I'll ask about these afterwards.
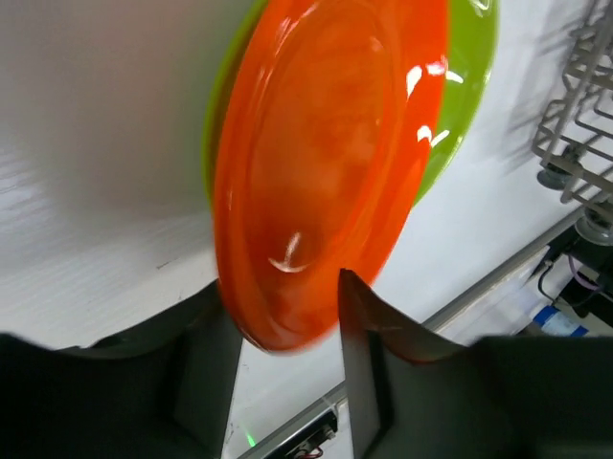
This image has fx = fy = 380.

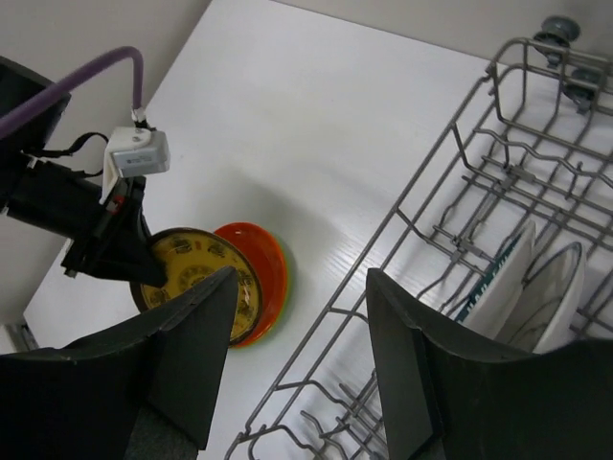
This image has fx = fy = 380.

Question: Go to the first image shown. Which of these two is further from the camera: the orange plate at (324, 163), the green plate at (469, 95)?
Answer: the green plate

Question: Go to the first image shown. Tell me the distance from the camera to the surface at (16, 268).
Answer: roughly 5.0in

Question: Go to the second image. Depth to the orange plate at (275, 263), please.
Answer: roughly 17.2in

